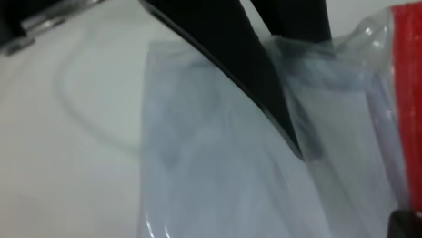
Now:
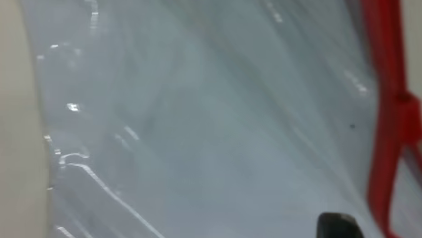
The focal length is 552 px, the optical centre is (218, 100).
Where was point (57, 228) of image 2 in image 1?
out of view
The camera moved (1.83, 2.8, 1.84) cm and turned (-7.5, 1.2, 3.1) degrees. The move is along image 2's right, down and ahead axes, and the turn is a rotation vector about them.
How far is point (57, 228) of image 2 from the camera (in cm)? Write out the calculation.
Match in image 1: out of view, so can't triangulate
Depth ≈ 31.3 cm
